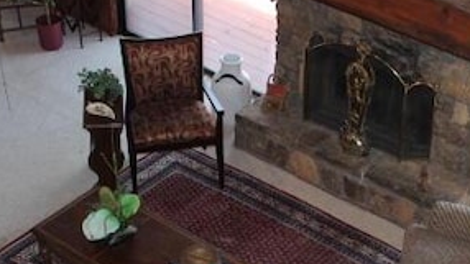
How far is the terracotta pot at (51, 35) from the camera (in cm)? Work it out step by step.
Opposite edges: (49, 16), (49, 51)
Real size ≈ 33.0 cm
Size in pixels = 51 - 16 = 35 px
Focal length ≈ 900 px
Depth = focal length * real size / size in pixels = 900 * 33.0 / 35 = 848.6 cm
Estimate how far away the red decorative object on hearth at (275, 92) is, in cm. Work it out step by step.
Opposite edges: (280, 76), (271, 110)
Real size ≈ 28.8 cm
Size in pixels = sqrt((280 - 271)^2 + (110 - 76)^2) = 35 px
Depth = focal length * real size / size in pixels = 900 * 28.8 / 35 = 740.6 cm
